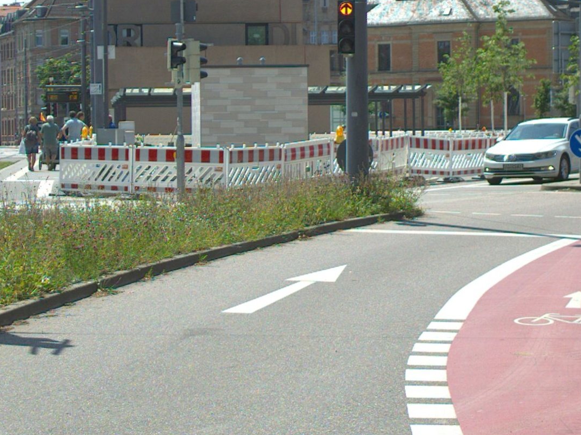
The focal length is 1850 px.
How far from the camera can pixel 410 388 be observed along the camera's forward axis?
11.0m

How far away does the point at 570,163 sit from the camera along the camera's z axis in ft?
136

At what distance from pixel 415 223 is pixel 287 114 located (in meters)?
19.7

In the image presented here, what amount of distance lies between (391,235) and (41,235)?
23.8 feet

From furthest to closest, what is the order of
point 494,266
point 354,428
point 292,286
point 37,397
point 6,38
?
1. point 6,38
2. point 494,266
3. point 292,286
4. point 37,397
5. point 354,428

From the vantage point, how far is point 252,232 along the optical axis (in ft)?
70.1

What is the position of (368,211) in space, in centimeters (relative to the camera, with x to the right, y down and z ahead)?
(113, -9, 2668)

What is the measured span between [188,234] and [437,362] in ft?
24.2

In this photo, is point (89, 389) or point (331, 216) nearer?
point (89, 389)

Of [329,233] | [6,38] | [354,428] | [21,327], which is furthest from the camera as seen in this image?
[6,38]

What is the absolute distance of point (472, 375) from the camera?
11559mm

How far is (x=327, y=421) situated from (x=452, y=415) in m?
0.70

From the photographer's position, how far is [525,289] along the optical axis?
57.0 feet

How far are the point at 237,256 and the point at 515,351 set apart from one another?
7.78m

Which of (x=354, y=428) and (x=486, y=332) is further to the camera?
(x=486, y=332)

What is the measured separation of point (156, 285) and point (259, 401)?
711 cm

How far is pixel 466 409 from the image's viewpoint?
10190 millimetres

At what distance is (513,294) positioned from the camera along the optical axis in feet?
55.1

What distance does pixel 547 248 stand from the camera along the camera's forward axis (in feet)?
74.1

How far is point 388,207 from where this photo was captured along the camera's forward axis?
26966 mm

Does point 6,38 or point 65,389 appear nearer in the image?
point 65,389

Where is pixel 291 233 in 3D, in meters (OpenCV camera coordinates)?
(0.01, 0.19, 22.72)

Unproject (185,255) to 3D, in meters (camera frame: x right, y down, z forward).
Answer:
(-1.07, 0.38, 18.74)
